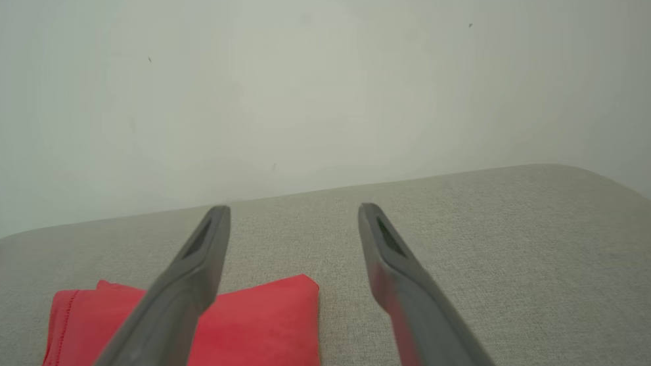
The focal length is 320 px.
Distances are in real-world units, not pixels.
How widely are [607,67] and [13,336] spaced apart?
905mm

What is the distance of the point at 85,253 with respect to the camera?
40.5 cm

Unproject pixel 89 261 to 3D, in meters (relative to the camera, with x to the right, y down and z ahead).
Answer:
(-0.303, 0.099, 0.385)

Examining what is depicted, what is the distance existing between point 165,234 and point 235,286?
184 millimetres

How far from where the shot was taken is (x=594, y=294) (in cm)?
24.6

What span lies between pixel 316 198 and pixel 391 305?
39.1 cm

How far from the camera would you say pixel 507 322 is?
23.3 centimetres

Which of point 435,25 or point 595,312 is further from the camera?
point 435,25

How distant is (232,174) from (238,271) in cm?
37.5

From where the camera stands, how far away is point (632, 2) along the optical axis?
536mm

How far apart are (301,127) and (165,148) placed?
28.5 cm

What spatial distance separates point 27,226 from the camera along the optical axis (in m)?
0.735

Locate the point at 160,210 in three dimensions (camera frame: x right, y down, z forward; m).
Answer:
(-0.371, 0.061, 0.700)

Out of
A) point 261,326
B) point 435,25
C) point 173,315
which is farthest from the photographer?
point 435,25

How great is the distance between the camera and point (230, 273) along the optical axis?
321 millimetres

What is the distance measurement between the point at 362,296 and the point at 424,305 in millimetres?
209

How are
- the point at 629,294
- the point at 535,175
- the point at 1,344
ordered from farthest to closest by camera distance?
the point at 535,175 → the point at 1,344 → the point at 629,294

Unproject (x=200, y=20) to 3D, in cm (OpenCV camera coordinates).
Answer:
(-21.9, -28.5, 56.9)

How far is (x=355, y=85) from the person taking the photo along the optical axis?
596 mm

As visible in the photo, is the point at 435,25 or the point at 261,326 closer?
the point at 261,326

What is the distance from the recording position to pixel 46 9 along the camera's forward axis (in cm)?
57.0

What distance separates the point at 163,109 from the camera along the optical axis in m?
0.623
